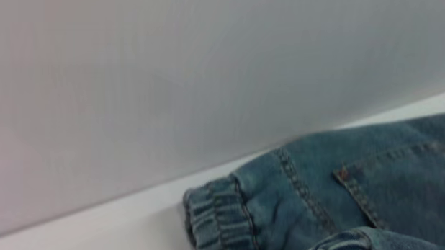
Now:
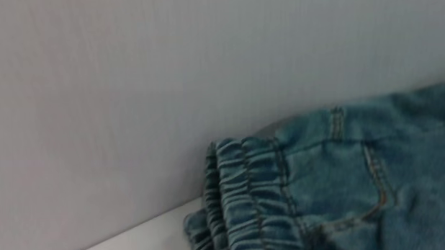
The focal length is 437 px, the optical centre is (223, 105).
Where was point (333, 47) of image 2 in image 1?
[335, 57]
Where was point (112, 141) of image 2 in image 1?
[139, 115]
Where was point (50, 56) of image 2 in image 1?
[107, 33]
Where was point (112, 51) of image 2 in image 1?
[158, 36]
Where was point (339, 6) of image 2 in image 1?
[348, 22]
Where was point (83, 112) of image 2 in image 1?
[122, 86]
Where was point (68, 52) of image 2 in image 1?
[122, 32]
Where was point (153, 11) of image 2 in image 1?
[198, 6]
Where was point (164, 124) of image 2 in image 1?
[184, 106]
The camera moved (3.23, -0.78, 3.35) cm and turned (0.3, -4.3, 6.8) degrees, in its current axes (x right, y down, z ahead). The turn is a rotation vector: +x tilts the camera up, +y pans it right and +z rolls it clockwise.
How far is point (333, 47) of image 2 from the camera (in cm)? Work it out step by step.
Same point in image 1: (335, 57)
Lens distortion: small
With the camera's turn undone = (335, 57) rotated by (-0.3, 4.3, -6.8) degrees = (364, 43)
Disparity in x = 364 - 333 = 31 px
Pixels from centre = 364 - 223 = 141 px
Depth = (focal length * move right - pixels from centre * move ahead) / disparity = (437 * 3.23 - 141 * 3.35) / 31 = (1411.51 - 472.35) / 31 = 939.16 / 31 = 30.3 cm
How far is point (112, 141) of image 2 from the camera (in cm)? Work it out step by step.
Same point in image 1: (139, 115)
Lens distortion: small
With the camera's turn undone = (139, 115) rotated by (-0.3, 4.3, -6.8) degrees = (174, 125)
Disparity in x = 174 - 112 = 62 px
Pixels from centre = 174 - 223 = -49 px
Depth = (focal length * move right - pixels from centre * move ahead) / disparity = (437 * 3.23 - (-49) * 3.35) / 62 = (1411.51 - (-164.15)) / 62 = 1575.66 / 62 = 25.4 cm
